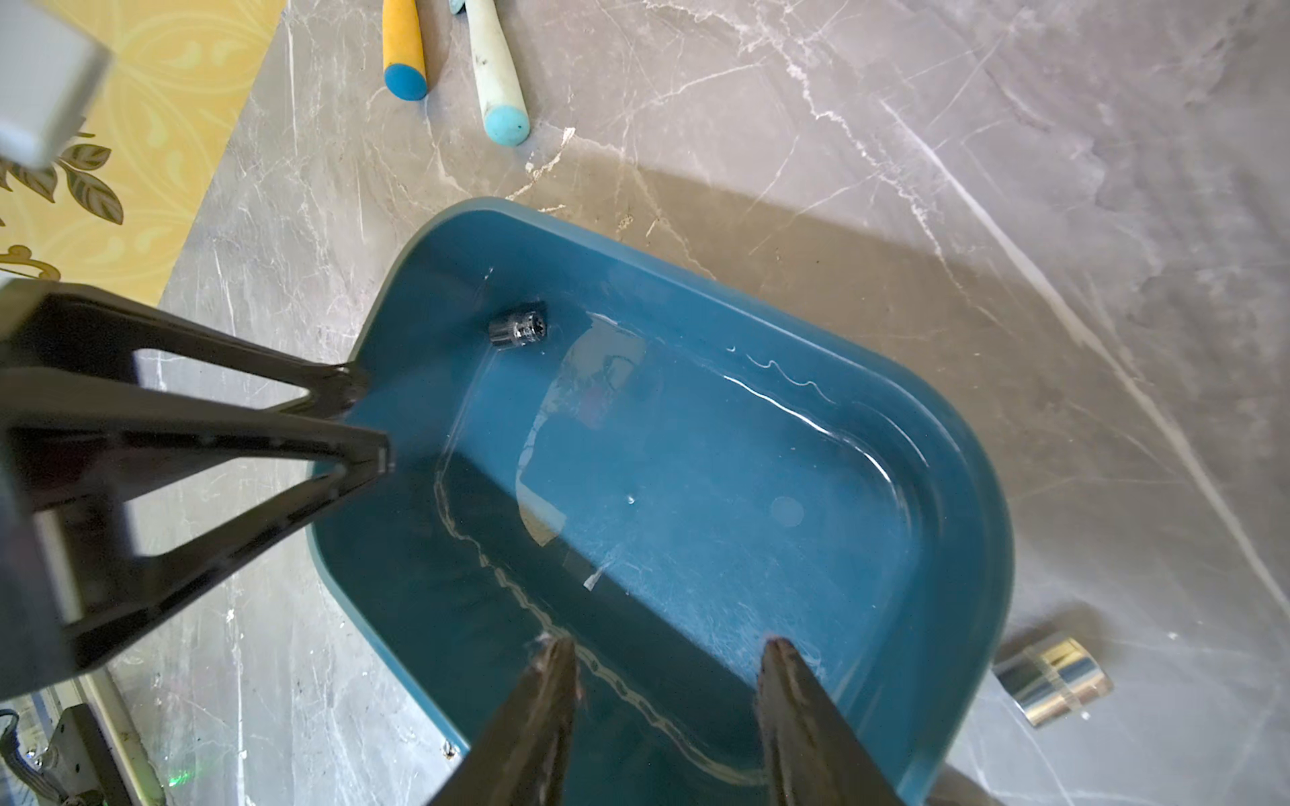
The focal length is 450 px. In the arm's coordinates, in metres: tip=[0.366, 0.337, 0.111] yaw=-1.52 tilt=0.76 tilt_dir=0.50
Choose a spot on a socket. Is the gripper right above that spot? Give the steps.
Socket: pixel (518, 328)
Where the gripper would land: (748, 589)
Gap right in the picture ≈ -0.107 m
Gap up in the picture ≈ 0.113 m
Picture right, in the arm's axes = (cos(yaw), sin(yaw)) = (cos(-1.52), sin(-1.52)) = (0.051, -0.999)
Picture up, in the arm's axes = (-sin(yaw), cos(yaw)) = (0.999, 0.051)
Move = gap right × picture right + gap up × picture up = -0.107 × (0.051, -0.999) + 0.113 × (0.999, 0.051) = (0.107, 0.113) m
Target = tip + move = (0.366, 0.337) + (0.107, 0.113) = (0.473, 0.450) m
Distance to move = √(0.107² + 0.113²) = 0.156 m
Lined up (within 0.02 m)? 0.156 ≥ 0.02, so no
